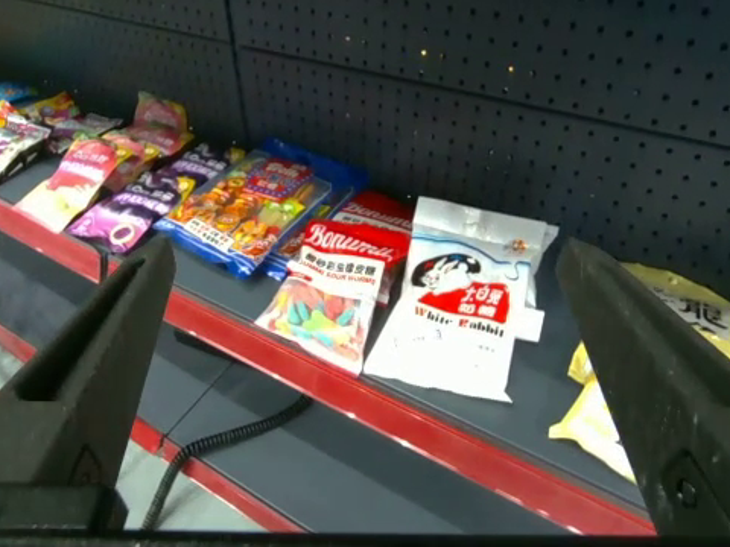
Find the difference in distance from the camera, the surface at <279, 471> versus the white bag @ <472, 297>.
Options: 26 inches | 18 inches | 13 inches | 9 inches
13 inches
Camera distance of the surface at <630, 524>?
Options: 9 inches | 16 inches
16 inches
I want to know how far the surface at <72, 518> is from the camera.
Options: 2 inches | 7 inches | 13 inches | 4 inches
2 inches
